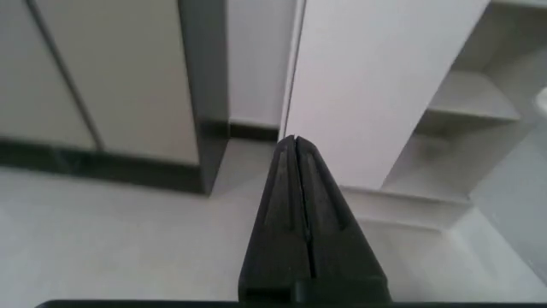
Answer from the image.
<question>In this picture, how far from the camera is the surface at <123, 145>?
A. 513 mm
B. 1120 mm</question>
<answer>A</answer>
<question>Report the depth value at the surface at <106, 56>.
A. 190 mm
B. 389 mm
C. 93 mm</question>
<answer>B</answer>
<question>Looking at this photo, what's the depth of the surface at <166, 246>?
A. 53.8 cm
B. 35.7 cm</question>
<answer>A</answer>
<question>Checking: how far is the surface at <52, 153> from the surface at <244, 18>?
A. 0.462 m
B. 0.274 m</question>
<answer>A</answer>
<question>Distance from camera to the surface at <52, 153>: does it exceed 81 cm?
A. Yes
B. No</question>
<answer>B</answer>
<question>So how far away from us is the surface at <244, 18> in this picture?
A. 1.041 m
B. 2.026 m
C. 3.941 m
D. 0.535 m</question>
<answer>D</answer>
